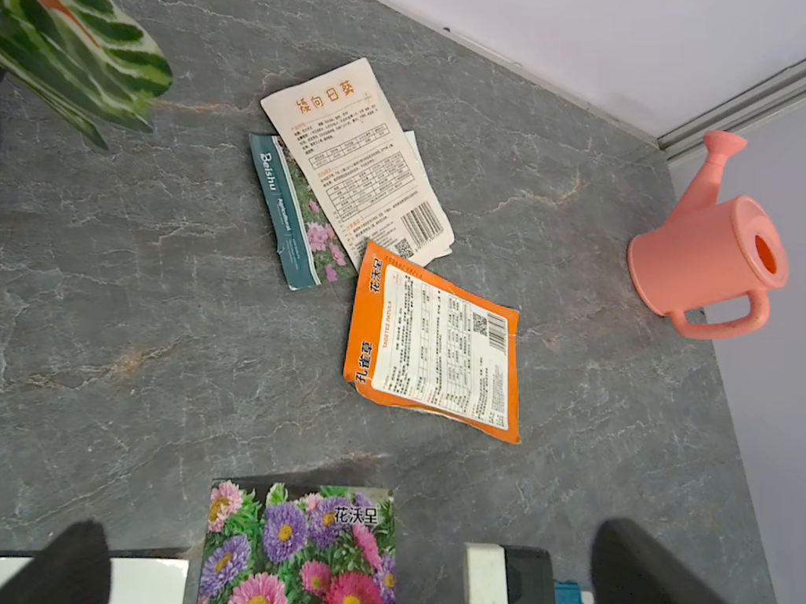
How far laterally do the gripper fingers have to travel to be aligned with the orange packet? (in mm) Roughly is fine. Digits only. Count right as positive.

72

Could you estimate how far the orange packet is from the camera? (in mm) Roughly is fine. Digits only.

419

